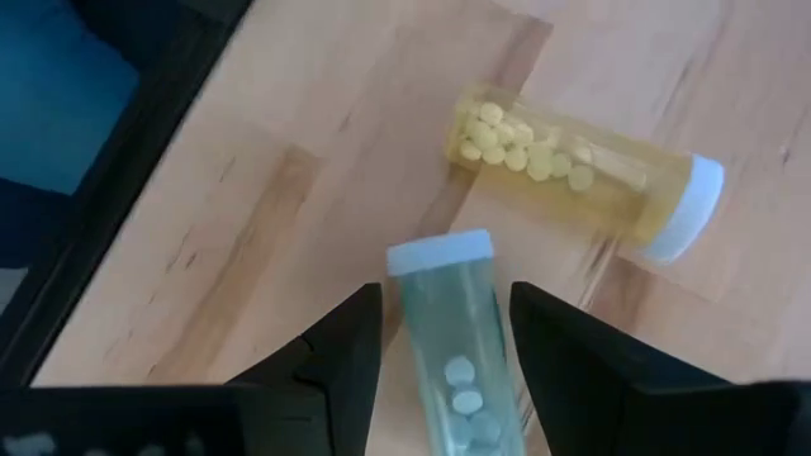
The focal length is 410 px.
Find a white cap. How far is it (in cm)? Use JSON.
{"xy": [460, 247], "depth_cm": 11.1}
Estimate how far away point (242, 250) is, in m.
0.12
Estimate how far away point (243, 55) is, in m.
0.13
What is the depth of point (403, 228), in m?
0.12
